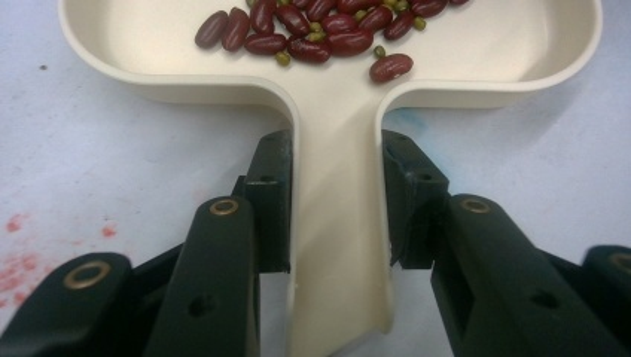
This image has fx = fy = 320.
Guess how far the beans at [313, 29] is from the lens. 106 millimeters
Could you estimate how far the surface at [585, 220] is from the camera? 112 millimeters
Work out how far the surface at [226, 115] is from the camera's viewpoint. 118 millimeters
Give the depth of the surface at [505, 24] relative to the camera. 112 millimeters
